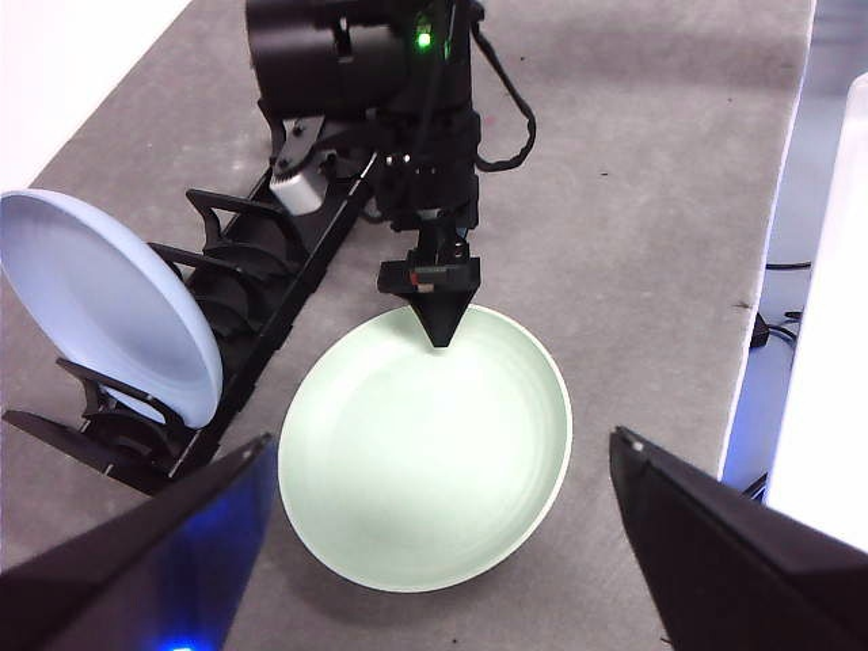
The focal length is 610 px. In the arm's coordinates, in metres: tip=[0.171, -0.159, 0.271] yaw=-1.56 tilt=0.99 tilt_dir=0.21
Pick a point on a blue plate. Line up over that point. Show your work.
Blue plate: at (102, 300)
Where the gripper would land: (582, 634)
Offset right in the picture: about -0.311 m
Offset up in the picture: about 0.221 m
Picture right, in the arm's axes = (cos(yaw), sin(yaw)) = (cos(-1.56), sin(-1.56)) = (0.011, -1.000)
Picture up, in the arm's axes = (-sin(yaw), cos(yaw)) = (1.000, 0.011)
Move = offset right * picture right + offset up * picture up = -0.311 * (0.011, -1.000) + 0.221 * (1.000, 0.011) = (0.218, 0.313) m
Target = tip + move = (0.171, -0.159) + (0.218, 0.313) = (0.389, 0.154) m
Length of the move = sqrt(0.218^2 + 0.313^2) = 0.381 m
Lined up already (within 0.02 m)? 0.381 >= 0.02, so no
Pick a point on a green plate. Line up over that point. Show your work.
Green plate: at (422, 463)
Where the gripper would land: (582, 634)
Offset right in the picture: about -0.093 m
Offset up in the picture: about 0.107 m
Picture right, in the arm's axes = (cos(yaw), sin(yaw)) = (cos(-1.56), sin(-1.56)) = (0.011, -1.000)
Picture up, in the arm's axes = (-sin(yaw), cos(yaw)) = (1.000, 0.011)
Move = offset right * picture right + offset up * picture up = -0.093 * (0.011, -1.000) + 0.107 * (1.000, 0.011) = (0.106, 0.094) m
Target = tip + move = (0.171, -0.159) + (0.106, 0.094) = (0.277, -0.065) m
Length of the move = sqrt(0.106^2 + 0.094^2) = 0.142 m
Lined up already (within 0.02 m)? 0.142 >= 0.02, so no
